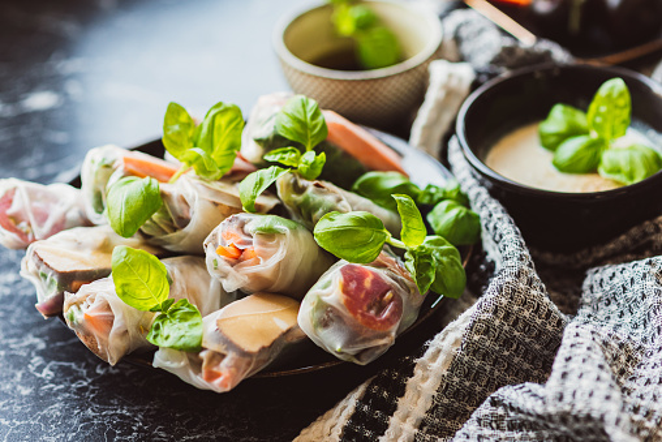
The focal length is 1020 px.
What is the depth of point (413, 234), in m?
0.493
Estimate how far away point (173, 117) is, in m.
0.539
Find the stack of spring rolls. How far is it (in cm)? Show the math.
Pixel: (215, 258)
Opposite edges: (0, 239), (411, 278)
Apparent size = √((411 − 0)² + (278 − 239)²) = 413 px
Physical size ≈ 20.4 cm
Distance from the camera = focal length × physical size ÷ apparent size = 1020 × 20.4 ÷ 413 = 50.4 cm
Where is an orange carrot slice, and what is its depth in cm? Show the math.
Pixel: (361, 144)
Opposite edges: (322, 112), (405, 175)
Apparent size = √((405 − 322)² + (175 − 112)²) = 104 px
Physical size ≈ 5.8 cm
Distance from the camera = focal length × physical size ÷ apparent size = 1020 × 5.8 ÷ 104 = 56.9 cm
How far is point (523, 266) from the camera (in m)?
0.503
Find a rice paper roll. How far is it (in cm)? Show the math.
Pixel: (130, 322)
Opposite edges: (73, 330), (216, 282)
Apparent size = √((216 − 73)² + (330 − 282)²) = 151 px
Physical size ≈ 7.4 cm
Distance from the camera = focal length × physical size ÷ apparent size = 1020 × 7.4 ÷ 151 = 50.0 cm
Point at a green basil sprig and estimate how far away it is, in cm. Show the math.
Pixel: (415, 243)
Opposite edges: (321, 219), (465, 275)
Apparent size = √((465 − 321)² + (275 − 219)²) = 155 px
Physical size ≈ 7.5 cm
Distance from the camera = focal length × physical size ÷ apparent size = 1020 × 7.5 ÷ 155 = 49.4 cm
